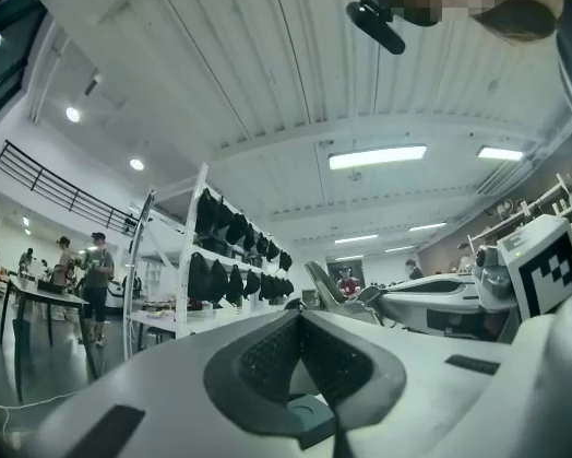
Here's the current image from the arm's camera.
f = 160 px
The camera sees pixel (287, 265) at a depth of 2.56 meters.
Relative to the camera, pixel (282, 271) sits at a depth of 2.43 meters.
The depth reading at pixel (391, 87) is 1.19 meters.
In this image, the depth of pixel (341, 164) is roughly 1.80 meters.
